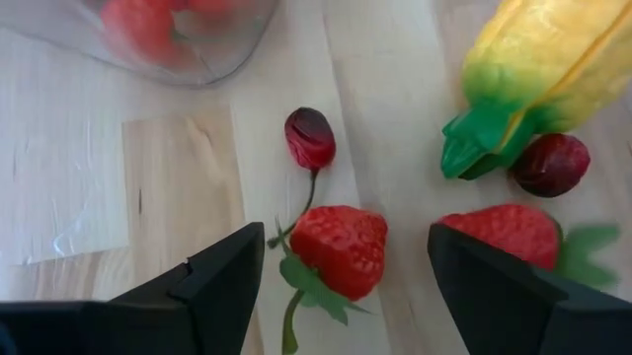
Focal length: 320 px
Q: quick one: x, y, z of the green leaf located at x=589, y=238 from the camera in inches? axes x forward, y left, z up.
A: (4.8, -4.1, -0.9)
